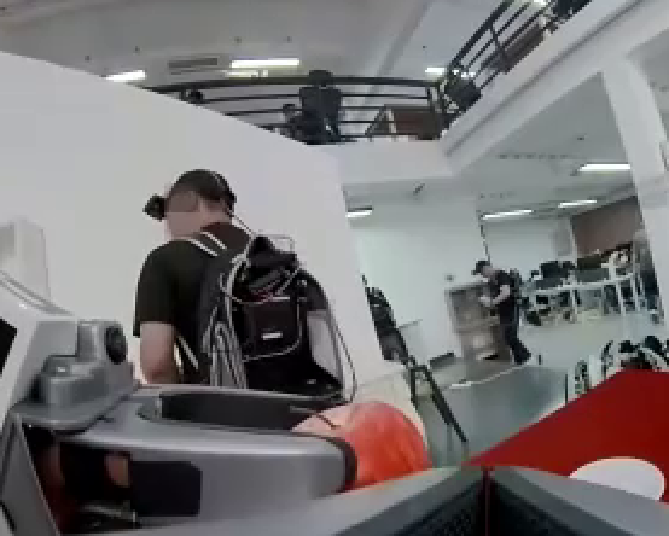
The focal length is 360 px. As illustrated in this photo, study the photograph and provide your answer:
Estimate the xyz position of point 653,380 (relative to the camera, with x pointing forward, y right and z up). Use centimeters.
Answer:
(61.6, 73.8, -27.6)

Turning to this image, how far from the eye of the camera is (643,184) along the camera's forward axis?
1.763 meters

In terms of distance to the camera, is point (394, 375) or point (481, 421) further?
point (481, 421)

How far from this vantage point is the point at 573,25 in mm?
1977

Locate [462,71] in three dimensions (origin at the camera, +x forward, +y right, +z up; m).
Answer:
(3.888, 1.328, 2.359)

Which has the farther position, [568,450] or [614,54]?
[614,54]

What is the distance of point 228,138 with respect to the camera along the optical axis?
2.149 meters

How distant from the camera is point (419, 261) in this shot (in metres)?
5.077

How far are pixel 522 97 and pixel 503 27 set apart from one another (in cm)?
93.3

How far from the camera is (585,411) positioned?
63.6cm

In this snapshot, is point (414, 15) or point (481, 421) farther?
point (414, 15)

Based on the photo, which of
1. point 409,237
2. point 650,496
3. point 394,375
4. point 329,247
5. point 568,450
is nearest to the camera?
point 650,496

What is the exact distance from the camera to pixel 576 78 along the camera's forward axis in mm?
2151

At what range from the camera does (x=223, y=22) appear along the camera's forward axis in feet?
18.923

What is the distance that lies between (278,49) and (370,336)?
6.248m

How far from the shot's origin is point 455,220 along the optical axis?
17.203 feet

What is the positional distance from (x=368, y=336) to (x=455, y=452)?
1.014 m

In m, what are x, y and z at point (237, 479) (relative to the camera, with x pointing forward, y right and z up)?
(0.130, -0.040, -0.075)

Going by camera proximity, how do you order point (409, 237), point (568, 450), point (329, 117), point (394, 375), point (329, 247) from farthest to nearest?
point (409, 237) → point (329, 117) → point (329, 247) → point (394, 375) → point (568, 450)

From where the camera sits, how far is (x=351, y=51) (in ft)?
21.866

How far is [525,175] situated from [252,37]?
5.181 meters

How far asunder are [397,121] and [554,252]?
11.248 ft

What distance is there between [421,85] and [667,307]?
3.845m
